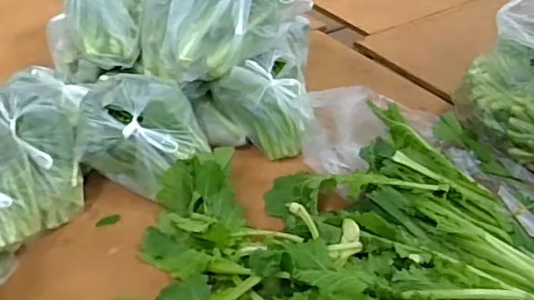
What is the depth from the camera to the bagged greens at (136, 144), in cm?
95.9
